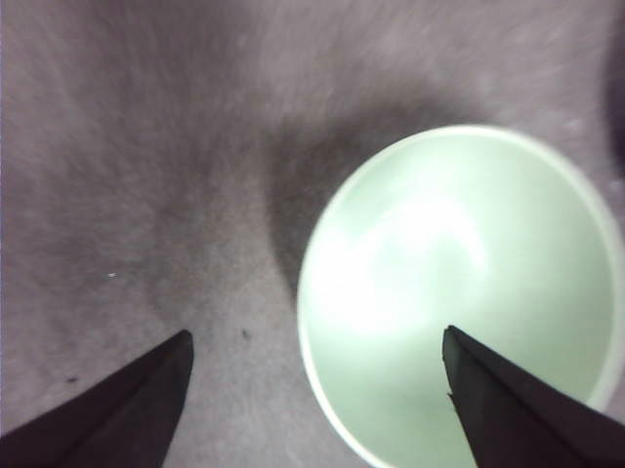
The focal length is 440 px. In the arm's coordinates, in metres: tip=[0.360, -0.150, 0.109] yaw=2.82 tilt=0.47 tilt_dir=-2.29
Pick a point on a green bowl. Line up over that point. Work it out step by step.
Green bowl: at (467, 226)
Where the gripper would land: (304, 325)
Error right in the image: about 0.083 m
Error up in the image: about 0.039 m
Image right, in the arm's axes = (cos(yaw), sin(yaw)) = (cos(2.82), sin(2.82)) = (-0.949, 0.316)
Image up, in the arm's axes = (-sin(yaw), cos(yaw)) = (-0.316, -0.949)
Move = error right * image right + error up * image up = 0.083 * (-0.949, 0.316) + 0.039 * (-0.316, -0.949) = (-0.091, -0.011) m
Goal = tip + move = (0.360, -0.150) + (-0.091, -0.011) = (0.269, -0.161) m
Length of the move = sqrt((-0.091)^2 + (-0.011)^2) = 0.092 m
Lined up before the move (within 0.02 m)? 0.092 >= 0.02, so no
